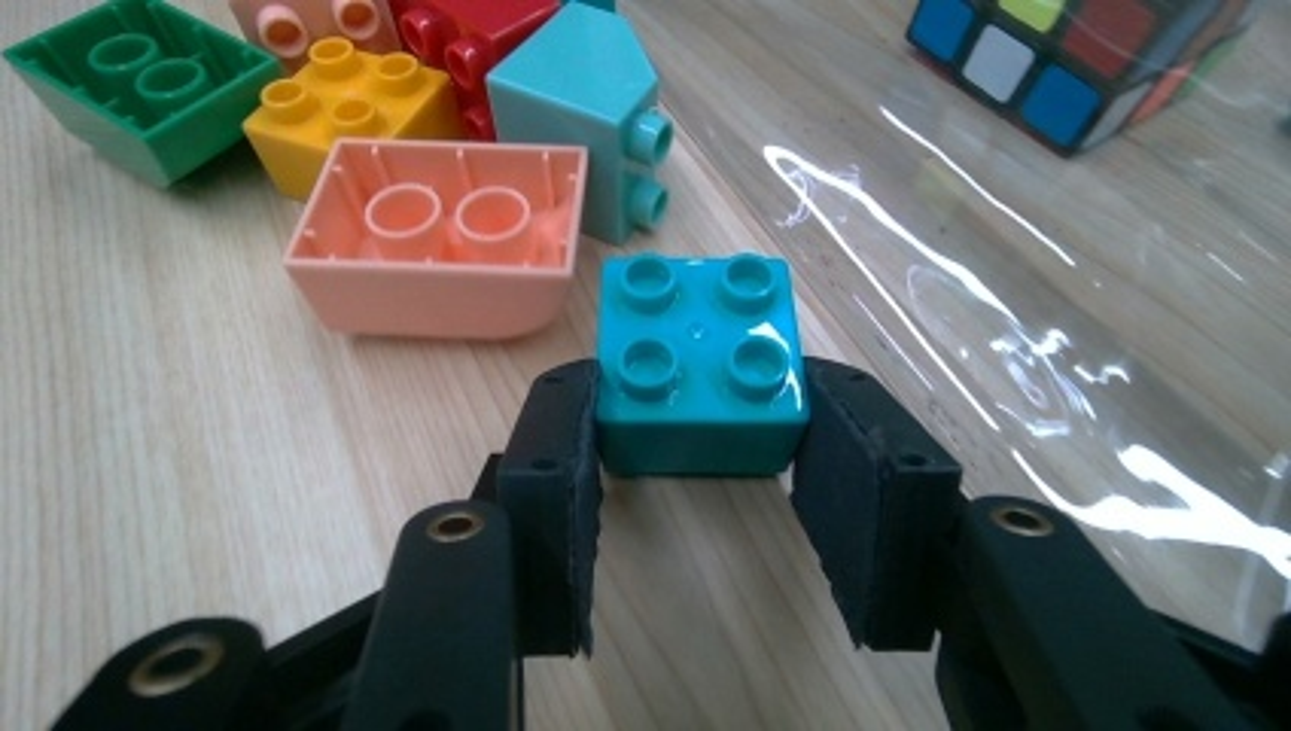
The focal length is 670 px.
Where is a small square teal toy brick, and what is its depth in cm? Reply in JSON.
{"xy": [701, 367], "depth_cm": 8.6}
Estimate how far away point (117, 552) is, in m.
0.105
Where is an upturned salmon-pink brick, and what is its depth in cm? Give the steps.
Location: (433, 242)
Opposite edges: (431, 335), (440, 141)
Span in the image = √((440 - 431)² + (335 - 141)²) = 194 px
Real span ≈ 3.6 cm
Distance from the camera = focal length × real span / span in the image = 670 × 3.6 / 194 = 12.4 cm
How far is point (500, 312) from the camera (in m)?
0.114
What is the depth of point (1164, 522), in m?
0.110
